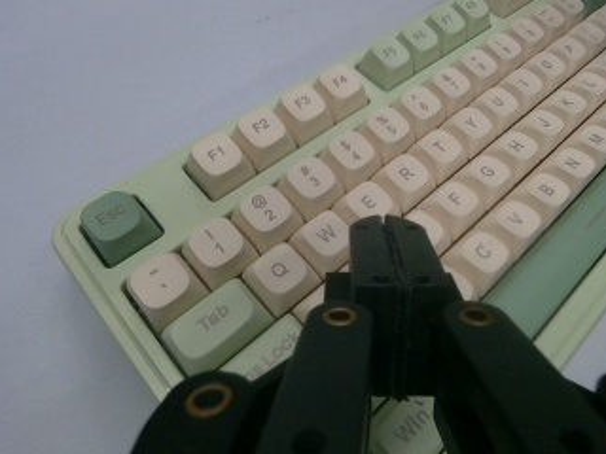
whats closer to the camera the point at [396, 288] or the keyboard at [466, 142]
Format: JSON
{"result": "point at [396, 288]"}

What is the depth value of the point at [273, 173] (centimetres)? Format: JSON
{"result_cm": 14.8}

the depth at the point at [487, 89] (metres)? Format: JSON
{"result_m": 0.170}

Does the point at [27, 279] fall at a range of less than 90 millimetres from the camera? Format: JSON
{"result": false}

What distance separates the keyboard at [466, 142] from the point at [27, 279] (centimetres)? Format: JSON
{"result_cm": 17.4}

